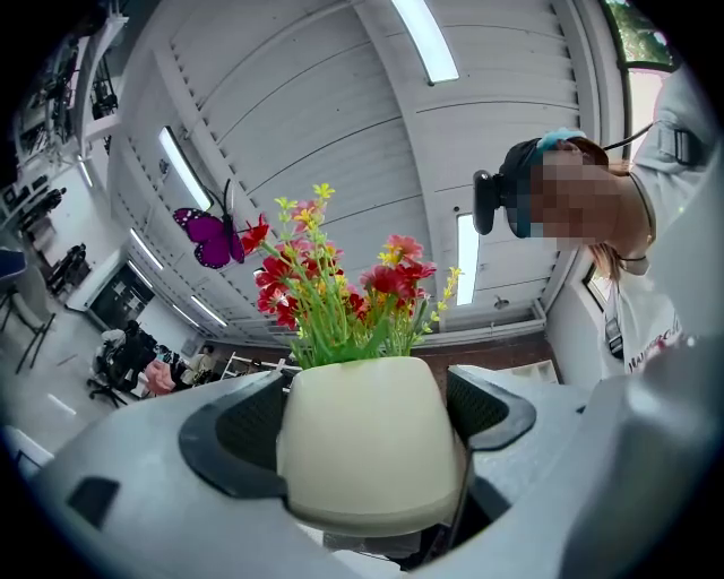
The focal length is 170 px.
### Camera-wise, pixel column 459, row 336 or pixel column 234, row 193, which is closer?
pixel column 234, row 193

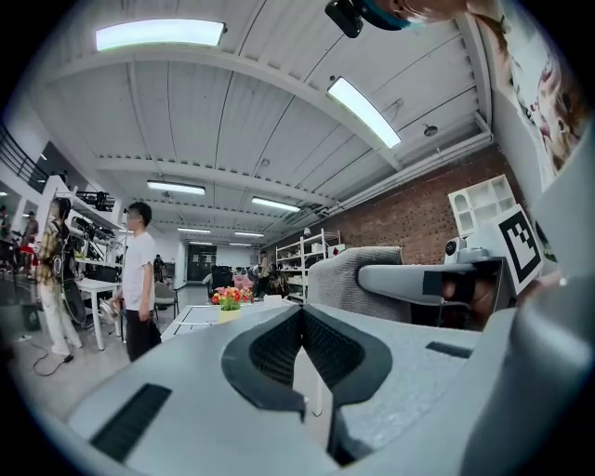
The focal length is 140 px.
### Camera-wise, pixel column 191, row 208 or pixel column 422, row 244, which is closer?
pixel column 422, row 244

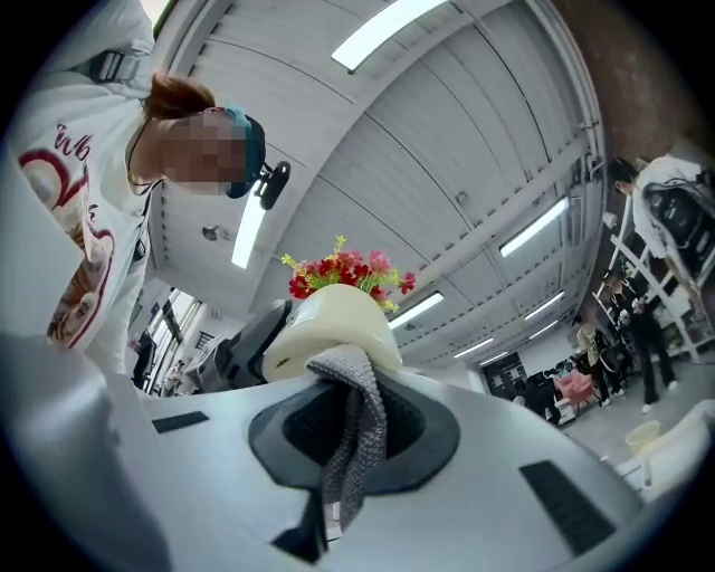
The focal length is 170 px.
### Camera-wise, pixel column 365, row 241 or pixel column 219, row 280, which is closer?
pixel column 365, row 241

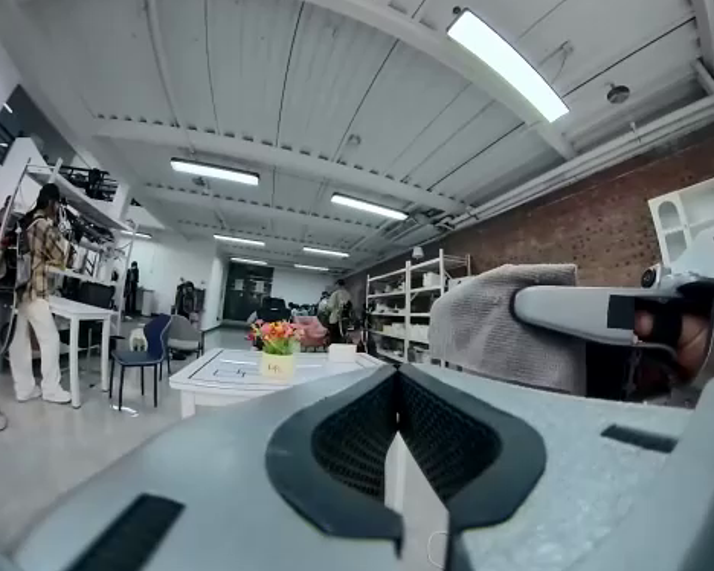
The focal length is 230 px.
### Camera-wise, pixel column 362, row 66 or pixel column 348, row 150, which is closer?
pixel column 362, row 66

